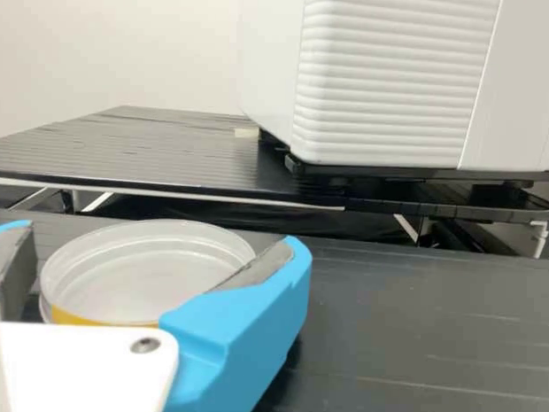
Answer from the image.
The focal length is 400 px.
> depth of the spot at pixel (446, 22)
26.7 centimetres
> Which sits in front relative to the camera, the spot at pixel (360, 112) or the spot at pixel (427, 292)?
the spot at pixel (427, 292)
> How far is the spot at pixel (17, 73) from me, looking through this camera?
93.6 centimetres
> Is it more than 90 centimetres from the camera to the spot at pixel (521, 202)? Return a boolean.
false
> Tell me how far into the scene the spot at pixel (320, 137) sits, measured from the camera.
28.3 centimetres
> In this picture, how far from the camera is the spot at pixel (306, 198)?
36.6 centimetres
